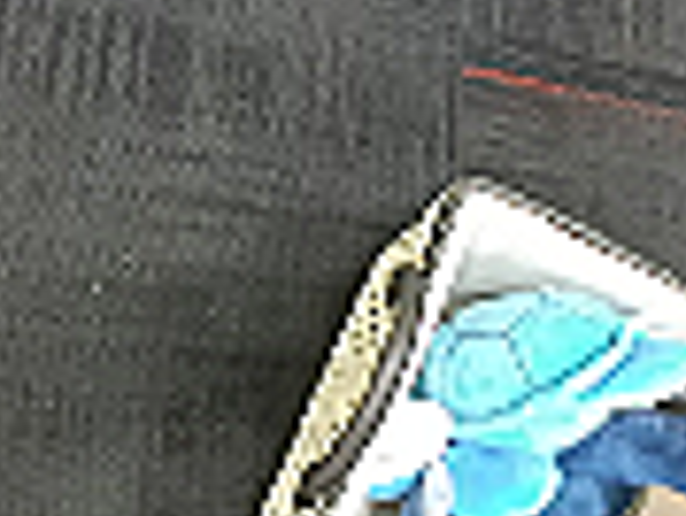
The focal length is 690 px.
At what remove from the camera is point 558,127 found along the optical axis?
2.237ft

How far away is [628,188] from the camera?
0.680m

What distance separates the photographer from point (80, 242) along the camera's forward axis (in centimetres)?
54.3

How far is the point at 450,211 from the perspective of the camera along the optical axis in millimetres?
425

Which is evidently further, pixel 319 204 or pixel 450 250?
pixel 319 204

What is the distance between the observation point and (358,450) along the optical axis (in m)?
0.340

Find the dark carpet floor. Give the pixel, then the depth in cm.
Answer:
(88, 273), 53.7 cm

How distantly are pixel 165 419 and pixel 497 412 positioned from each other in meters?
0.247

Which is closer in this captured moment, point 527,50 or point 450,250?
point 450,250

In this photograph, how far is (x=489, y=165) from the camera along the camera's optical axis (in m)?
0.647

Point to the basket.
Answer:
(350, 381)

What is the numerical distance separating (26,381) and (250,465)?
0.164m

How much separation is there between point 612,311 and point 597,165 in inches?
11.13

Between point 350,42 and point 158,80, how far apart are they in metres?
0.175

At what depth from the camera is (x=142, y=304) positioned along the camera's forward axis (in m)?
0.538

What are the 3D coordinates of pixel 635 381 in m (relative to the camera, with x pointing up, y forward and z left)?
(-0.074, 0.392, -0.176)

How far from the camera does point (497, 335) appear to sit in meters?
0.424

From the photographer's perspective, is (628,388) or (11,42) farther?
(11,42)

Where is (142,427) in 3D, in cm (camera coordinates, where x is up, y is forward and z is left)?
(-12.2, 51.1, 14.1)
